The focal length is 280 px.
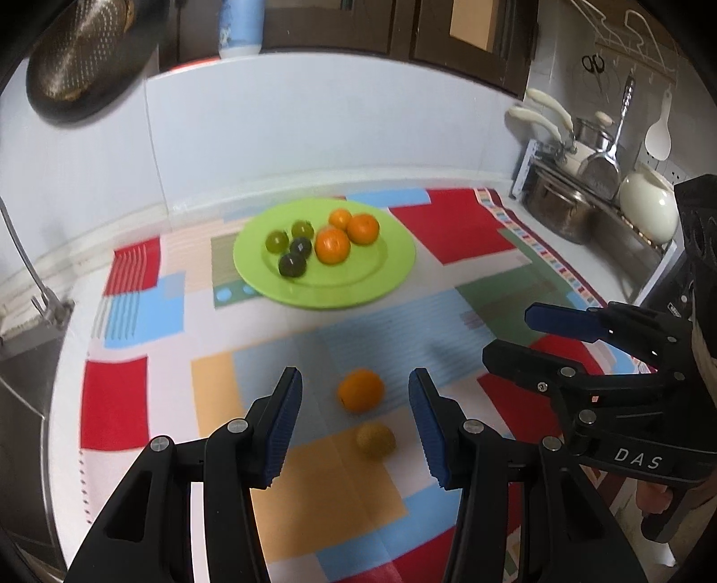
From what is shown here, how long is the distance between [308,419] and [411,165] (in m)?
0.432

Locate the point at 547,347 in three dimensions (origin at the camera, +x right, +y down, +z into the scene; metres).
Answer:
(0.222, 0.049, 0.259)

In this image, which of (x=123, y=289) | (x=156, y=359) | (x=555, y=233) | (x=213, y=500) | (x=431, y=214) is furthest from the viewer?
(x=555, y=233)

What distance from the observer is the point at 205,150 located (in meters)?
0.283

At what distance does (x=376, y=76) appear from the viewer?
0.961 feet

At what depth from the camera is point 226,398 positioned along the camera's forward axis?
19.7cm

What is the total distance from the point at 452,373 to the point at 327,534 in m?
0.169

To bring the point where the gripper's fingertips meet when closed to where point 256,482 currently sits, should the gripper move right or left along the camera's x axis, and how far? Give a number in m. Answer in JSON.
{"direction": "left", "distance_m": 0.028}

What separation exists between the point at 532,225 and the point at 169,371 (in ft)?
2.116

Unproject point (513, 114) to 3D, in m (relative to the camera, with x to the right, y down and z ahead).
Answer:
(0.315, -0.378, 0.381)

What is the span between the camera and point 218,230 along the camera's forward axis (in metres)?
0.338

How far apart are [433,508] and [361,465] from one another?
0.063 meters

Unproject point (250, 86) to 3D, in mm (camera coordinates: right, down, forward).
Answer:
(-131, -273, 246)

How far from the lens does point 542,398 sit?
0.213m

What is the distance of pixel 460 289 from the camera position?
31.0 centimetres

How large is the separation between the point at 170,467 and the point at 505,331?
307mm

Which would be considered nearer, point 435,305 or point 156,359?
point 156,359

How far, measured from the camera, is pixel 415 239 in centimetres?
37.1

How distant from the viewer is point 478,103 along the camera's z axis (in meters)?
0.369

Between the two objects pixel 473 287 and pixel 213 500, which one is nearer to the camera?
pixel 213 500

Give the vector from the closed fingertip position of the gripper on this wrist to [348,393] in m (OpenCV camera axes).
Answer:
(-0.004, 0.029, 0.057)

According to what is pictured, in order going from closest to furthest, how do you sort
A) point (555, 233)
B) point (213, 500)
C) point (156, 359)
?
1. point (213, 500)
2. point (156, 359)
3. point (555, 233)

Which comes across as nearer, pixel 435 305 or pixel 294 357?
pixel 294 357

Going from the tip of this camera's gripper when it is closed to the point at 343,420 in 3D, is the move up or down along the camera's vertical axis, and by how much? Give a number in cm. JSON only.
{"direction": "down", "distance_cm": 5.3}

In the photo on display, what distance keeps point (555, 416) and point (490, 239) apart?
29.6cm

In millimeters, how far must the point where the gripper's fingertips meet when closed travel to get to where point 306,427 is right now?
90

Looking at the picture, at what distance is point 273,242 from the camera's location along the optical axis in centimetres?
30.3
